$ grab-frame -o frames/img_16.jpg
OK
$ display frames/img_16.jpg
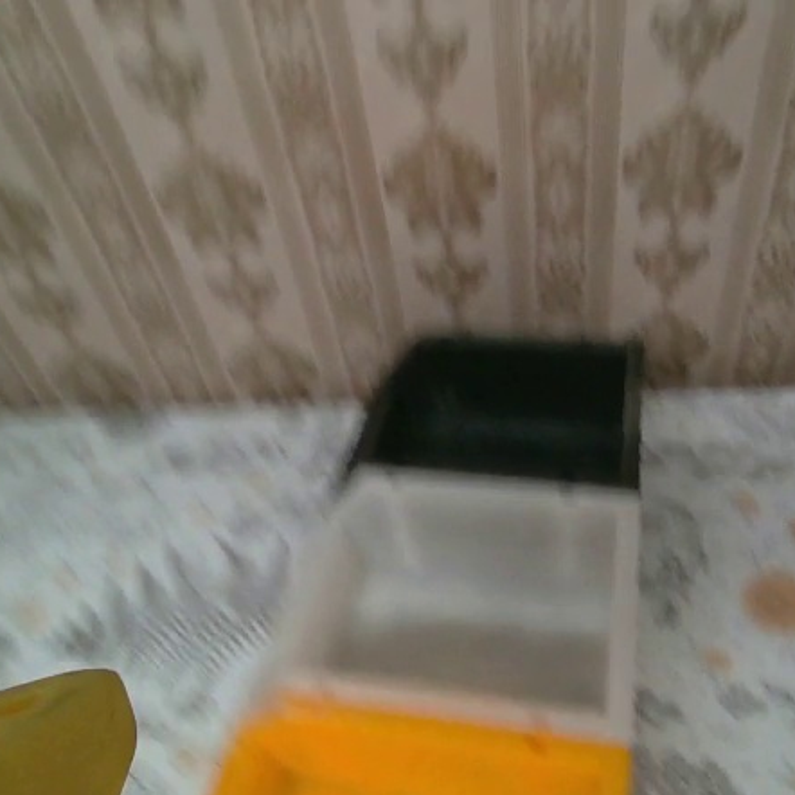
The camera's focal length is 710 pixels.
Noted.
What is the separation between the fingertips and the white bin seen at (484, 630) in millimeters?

300

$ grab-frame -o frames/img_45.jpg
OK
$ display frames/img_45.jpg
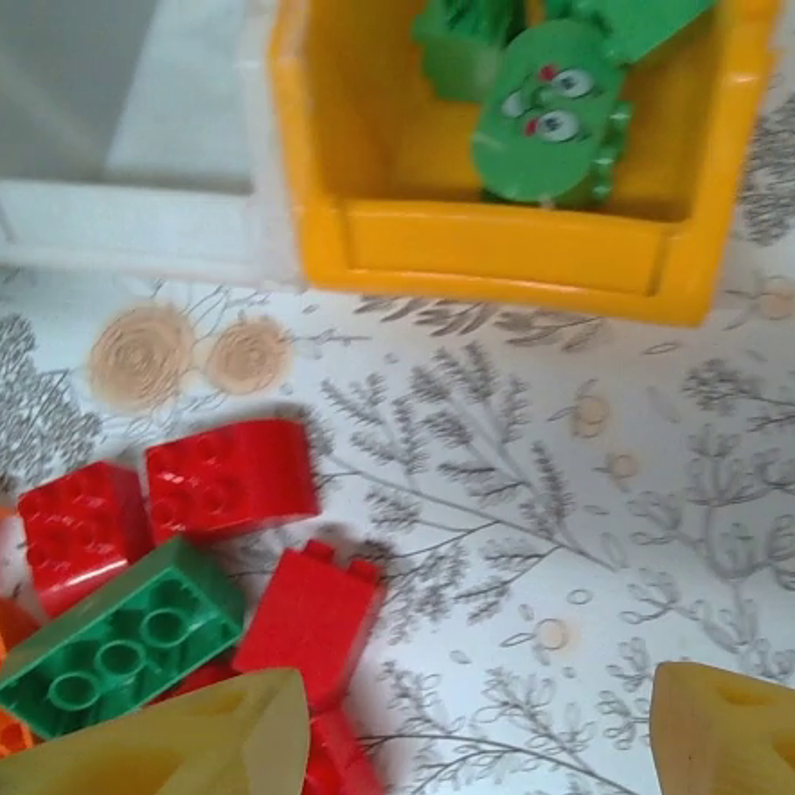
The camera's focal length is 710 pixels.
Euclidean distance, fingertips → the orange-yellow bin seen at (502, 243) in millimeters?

135

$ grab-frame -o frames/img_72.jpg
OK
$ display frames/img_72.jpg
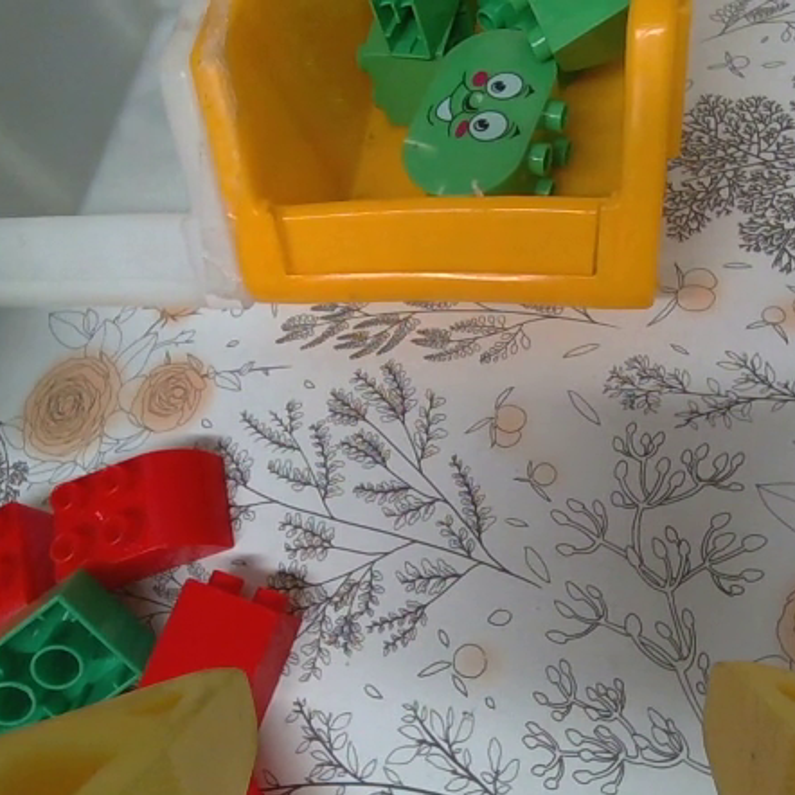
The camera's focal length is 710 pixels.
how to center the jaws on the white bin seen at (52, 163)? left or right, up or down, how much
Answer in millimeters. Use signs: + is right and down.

(-162, -52)

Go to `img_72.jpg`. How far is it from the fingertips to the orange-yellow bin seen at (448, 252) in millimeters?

127

